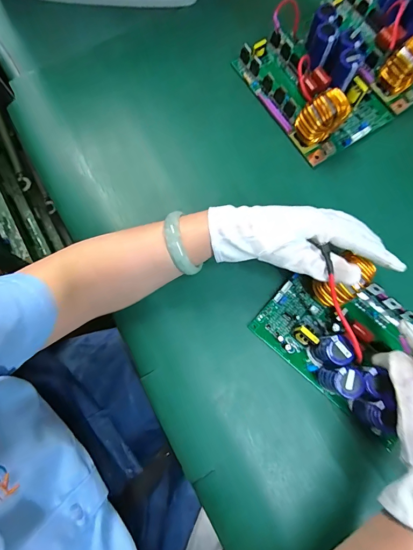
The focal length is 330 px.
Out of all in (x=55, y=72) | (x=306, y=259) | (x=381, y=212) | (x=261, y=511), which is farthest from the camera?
(x=55, y=72)

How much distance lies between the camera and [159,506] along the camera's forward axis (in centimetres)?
42.8

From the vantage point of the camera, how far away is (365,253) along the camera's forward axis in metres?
0.311

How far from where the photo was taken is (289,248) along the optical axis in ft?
1.013

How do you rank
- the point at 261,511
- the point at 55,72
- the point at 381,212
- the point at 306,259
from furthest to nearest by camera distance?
1. the point at 55,72
2. the point at 381,212
3. the point at 261,511
4. the point at 306,259

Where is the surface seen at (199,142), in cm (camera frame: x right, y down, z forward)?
(-1.0, -19.9, 49.4)

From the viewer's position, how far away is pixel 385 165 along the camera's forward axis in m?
0.439

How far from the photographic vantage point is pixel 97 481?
338 mm

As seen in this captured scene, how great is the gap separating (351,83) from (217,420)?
0.455 m

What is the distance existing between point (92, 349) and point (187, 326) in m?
0.222

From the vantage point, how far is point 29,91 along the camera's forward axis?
0.471 m

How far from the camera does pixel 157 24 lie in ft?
1.594

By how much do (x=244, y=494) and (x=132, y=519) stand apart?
0.569 ft

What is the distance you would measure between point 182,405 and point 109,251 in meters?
0.190

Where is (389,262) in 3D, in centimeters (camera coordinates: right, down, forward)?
(17.2, -1.2, 30.9)

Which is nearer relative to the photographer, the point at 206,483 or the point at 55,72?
the point at 206,483

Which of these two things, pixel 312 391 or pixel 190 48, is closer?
pixel 312 391

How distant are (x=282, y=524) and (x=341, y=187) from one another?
398 mm

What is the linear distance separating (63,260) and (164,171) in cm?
23.4

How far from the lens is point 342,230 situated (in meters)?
0.313

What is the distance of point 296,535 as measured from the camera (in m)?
0.348

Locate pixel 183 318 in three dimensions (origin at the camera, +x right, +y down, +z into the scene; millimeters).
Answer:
(-27, 51, 400)

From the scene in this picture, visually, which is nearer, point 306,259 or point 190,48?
point 306,259
